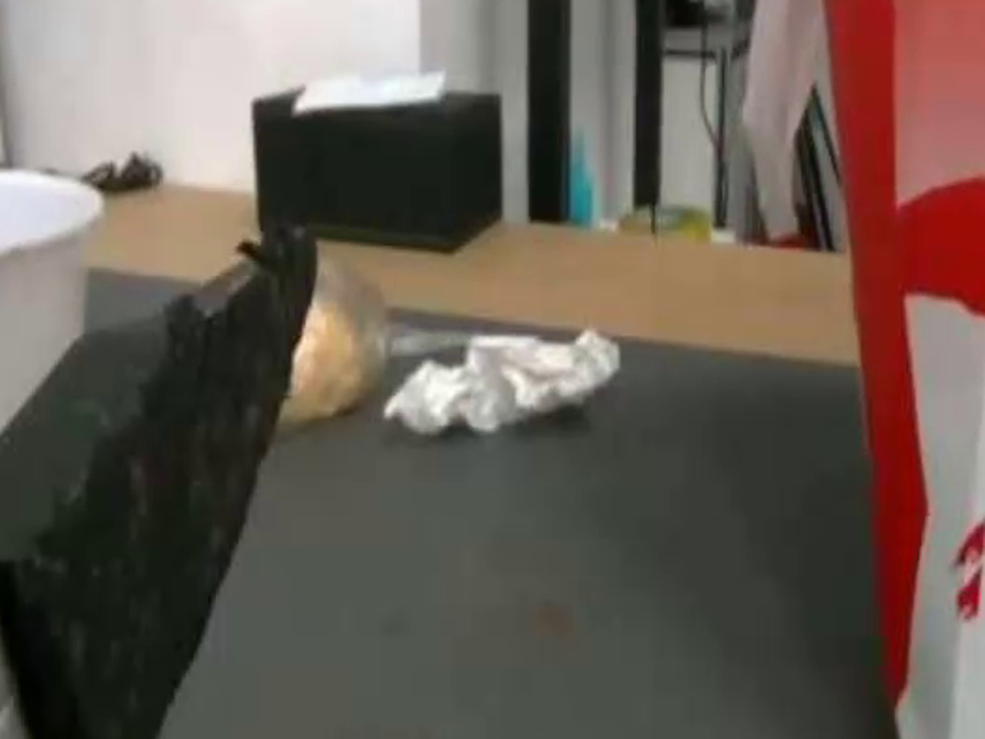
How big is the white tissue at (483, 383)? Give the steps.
Actual size: about 11.9 cm
Endpoints: (403, 387), (609, 379)
Size in the image = sqrt((609 - 403)^2 + (387 - 379)^2) = 206 px
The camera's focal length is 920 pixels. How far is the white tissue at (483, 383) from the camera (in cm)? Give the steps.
Distance = focal length * actual size / size in the image = 920 * 11.9 / 206 = 53.1 cm
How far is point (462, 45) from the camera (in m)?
1.09
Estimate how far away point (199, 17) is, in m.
1.03
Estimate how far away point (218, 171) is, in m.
1.06
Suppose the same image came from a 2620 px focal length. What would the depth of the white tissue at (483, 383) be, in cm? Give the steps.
Distance = focal length * actual size / size in the image = 2620 * 11.9 / 206 = 151.3 cm
